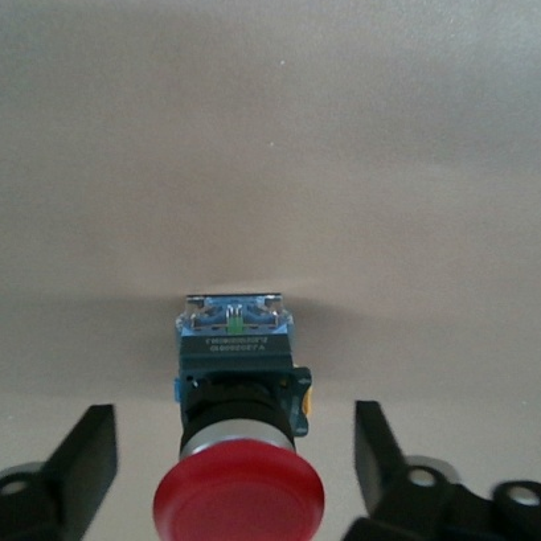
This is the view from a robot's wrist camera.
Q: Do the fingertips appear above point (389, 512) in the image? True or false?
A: true
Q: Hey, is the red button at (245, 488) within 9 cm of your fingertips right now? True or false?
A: true
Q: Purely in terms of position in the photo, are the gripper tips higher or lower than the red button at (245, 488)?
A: higher
